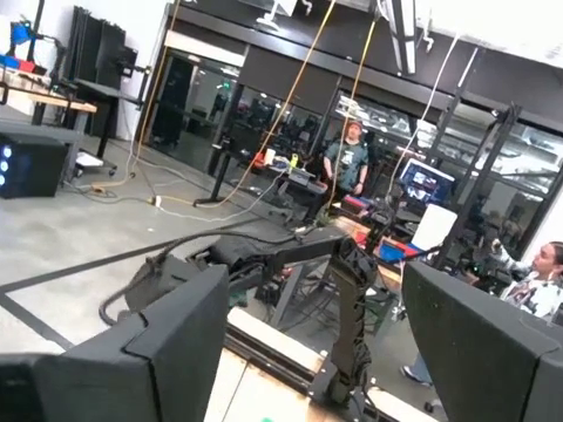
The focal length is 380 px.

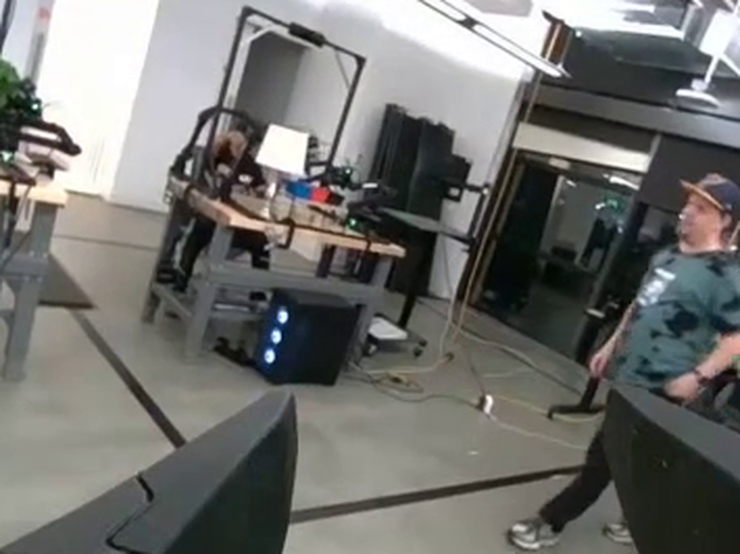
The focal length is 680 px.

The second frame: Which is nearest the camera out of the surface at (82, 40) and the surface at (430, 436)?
surface at (430, 436)

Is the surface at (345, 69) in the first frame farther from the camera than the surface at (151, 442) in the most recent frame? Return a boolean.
True

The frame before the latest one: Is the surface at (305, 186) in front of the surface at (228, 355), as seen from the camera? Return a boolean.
False

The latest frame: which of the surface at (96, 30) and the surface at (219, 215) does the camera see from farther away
surface at (96, 30)

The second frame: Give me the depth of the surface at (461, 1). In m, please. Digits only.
5.34

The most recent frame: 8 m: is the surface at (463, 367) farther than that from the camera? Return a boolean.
False

